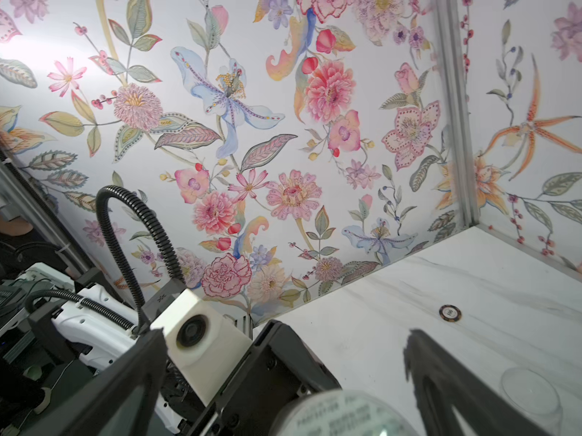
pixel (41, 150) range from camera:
21.2 inches
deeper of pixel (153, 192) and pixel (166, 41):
pixel (153, 192)
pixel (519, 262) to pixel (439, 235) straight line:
9.0 inches
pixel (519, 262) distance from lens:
22.6 inches
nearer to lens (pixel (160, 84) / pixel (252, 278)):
pixel (160, 84)
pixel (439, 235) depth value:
31.2 inches
